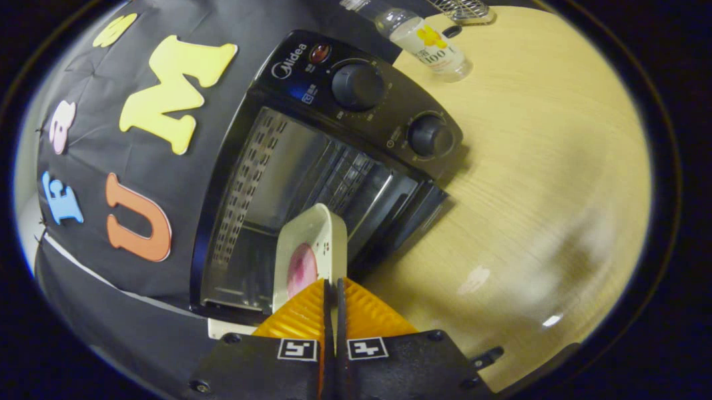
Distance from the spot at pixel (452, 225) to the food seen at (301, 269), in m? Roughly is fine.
0.16 m
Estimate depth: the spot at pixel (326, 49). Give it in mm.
104 mm
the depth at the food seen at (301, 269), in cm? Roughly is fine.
20 cm
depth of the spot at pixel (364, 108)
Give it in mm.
131 mm
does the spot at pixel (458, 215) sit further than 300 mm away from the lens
no
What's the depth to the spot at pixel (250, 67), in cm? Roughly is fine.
38 cm
